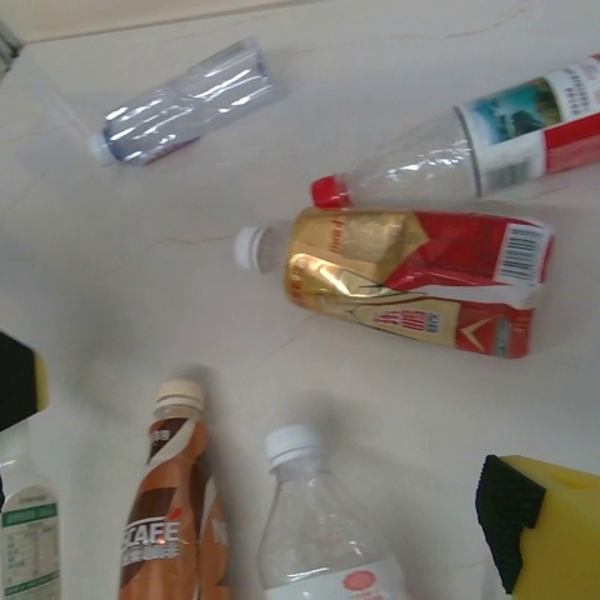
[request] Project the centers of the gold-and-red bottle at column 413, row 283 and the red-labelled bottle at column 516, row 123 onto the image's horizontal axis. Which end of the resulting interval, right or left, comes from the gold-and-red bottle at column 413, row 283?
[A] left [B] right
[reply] A
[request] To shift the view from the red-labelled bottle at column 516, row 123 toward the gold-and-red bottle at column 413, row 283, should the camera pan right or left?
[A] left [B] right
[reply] A
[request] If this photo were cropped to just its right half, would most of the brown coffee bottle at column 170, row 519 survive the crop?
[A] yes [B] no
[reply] B
